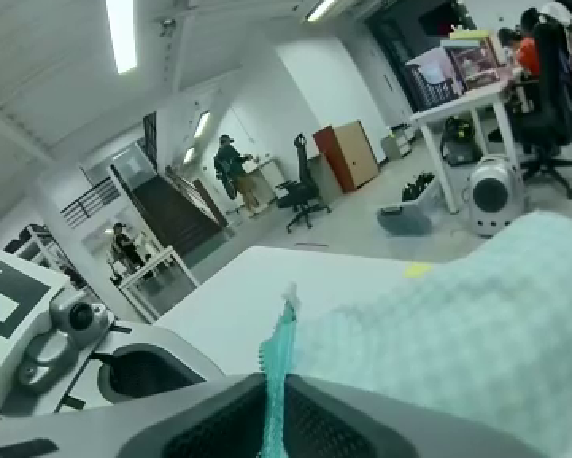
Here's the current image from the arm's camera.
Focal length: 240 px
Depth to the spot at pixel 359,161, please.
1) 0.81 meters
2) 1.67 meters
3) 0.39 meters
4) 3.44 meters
4) 3.44 meters
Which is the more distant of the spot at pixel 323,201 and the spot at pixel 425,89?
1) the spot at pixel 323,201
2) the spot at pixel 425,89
1) the spot at pixel 323,201
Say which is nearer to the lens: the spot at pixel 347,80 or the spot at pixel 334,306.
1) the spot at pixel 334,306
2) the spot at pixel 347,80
1) the spot at pixel 334,306
